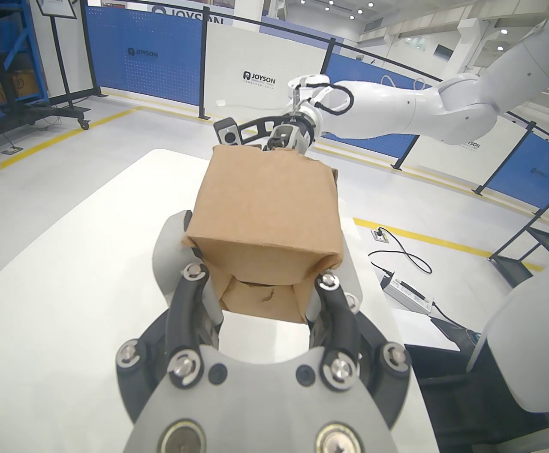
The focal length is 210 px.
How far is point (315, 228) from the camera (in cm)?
9.6
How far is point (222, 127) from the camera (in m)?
0.31
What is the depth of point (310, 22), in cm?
471.1
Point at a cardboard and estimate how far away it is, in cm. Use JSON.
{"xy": [266, 228], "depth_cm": 9.4}
